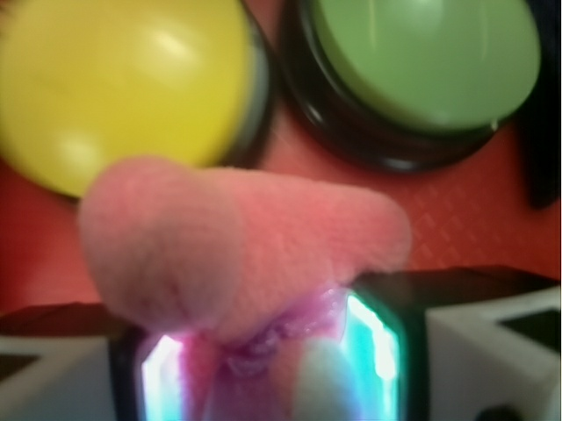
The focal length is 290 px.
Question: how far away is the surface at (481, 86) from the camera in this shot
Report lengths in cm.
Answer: Maybe 7.9 cm.

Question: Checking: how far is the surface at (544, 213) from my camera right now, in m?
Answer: 0.115 m from the camera.

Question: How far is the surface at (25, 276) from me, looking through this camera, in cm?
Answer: About 10.4 cm from the camera.

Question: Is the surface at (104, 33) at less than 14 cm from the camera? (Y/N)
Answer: Y

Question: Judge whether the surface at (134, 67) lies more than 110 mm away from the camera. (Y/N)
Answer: N

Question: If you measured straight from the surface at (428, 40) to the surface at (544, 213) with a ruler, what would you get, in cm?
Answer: I'd say 9.7 cm.

